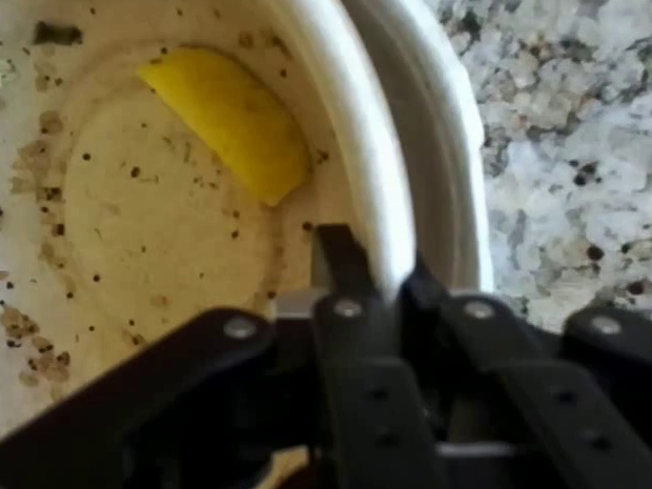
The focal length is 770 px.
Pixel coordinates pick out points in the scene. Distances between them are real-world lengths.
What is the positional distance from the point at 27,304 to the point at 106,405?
5.79 inches

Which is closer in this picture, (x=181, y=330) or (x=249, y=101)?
(x=181, y=330)

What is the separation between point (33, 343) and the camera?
0.760 feet

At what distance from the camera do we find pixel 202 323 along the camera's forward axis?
4.74 inches

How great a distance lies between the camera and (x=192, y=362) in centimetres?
11.1

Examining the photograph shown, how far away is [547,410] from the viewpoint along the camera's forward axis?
0.100m

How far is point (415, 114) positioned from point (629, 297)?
9.0cm

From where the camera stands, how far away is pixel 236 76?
0.657 feet

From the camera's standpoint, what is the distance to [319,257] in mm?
155

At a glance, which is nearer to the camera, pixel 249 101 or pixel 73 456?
pixel 73 456

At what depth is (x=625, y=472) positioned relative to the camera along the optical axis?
87mm

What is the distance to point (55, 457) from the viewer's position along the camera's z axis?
9.0 centimetres

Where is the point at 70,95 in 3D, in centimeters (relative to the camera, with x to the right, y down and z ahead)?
(-7.6, -4.4, 22.0)

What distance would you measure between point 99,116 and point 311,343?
0.131 meters

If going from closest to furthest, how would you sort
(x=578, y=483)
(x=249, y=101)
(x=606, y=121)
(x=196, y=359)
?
1. (x=578, y=483)
2. (x=196, y=359)
3. (x=249, y=101)
4. (x=606, y=121)

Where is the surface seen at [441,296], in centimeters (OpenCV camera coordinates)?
(2.0, 0.9, 14.3)

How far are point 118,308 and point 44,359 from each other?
29 millimetres

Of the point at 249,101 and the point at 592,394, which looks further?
the point at 249,101

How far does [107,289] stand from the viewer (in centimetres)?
23.0

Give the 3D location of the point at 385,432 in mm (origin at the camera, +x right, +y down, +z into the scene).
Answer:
(7, 22, 93)

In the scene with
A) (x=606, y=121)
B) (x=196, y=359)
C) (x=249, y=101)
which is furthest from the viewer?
(x=606, y=121)

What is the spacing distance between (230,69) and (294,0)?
0.062 meters

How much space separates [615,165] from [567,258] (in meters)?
0.031
